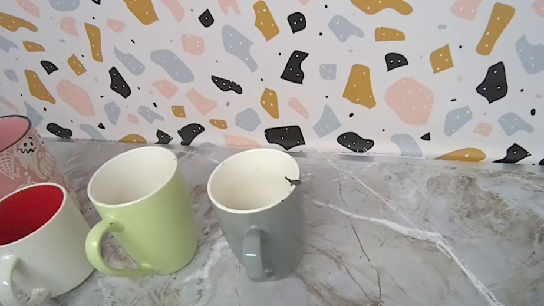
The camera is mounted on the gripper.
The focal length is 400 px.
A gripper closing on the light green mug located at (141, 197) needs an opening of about 0.08 m.
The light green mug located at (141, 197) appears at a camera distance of 0.40 m.
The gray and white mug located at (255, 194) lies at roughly 0.38 m from the camera.
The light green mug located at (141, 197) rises 0.10 m from the counter.
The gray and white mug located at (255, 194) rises 0.10 m from the counter.
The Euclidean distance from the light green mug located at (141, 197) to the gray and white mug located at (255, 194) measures 0.12 m.
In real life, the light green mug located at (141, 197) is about 0.12 m long.
